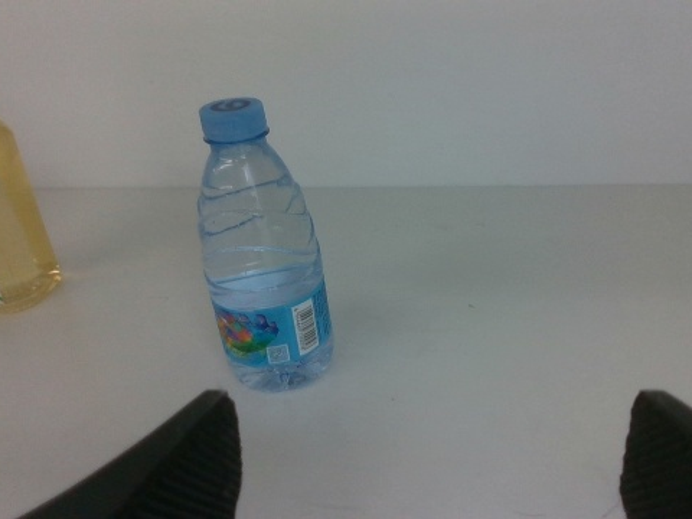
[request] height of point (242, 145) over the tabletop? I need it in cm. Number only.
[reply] 15.0
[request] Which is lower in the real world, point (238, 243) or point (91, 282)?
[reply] point (91, 282)
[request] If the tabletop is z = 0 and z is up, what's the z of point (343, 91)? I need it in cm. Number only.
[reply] 9.4
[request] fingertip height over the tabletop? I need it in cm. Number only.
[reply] 17.0
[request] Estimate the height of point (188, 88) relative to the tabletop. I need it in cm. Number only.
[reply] 10.0
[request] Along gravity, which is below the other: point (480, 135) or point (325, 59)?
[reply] point (480, 135)
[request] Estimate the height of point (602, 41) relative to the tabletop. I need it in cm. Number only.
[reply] 13.2
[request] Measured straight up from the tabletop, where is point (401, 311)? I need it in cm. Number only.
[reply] 0.0
